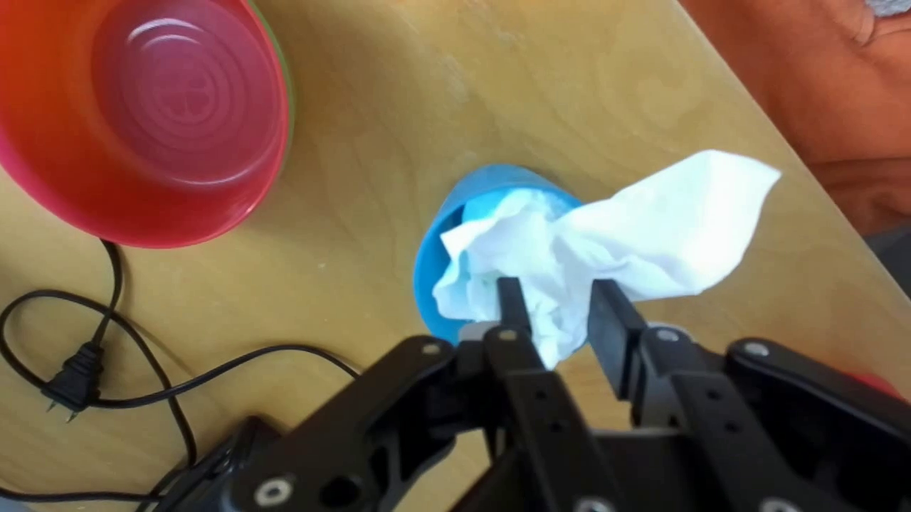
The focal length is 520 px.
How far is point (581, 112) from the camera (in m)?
0.252
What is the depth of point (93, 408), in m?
0.313
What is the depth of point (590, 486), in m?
0.073
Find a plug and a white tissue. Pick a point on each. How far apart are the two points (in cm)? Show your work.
Plug: pixel (71, 390), depth ~ 28.7 cm
White tissue: pixel (659, 239), depth ~ 16.5 cm
Offset in the image plane ~ 28.7 cm
Depth offset = 28.7 - 16.5 = 12.2 cm
Total distance = sqrt(offset in the image plane**2 + depth offset**2) = sqrt(28.7**2 + 12.2**2) = 31.2 cm
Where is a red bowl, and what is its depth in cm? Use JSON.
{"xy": [146, 119], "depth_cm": 24.1}
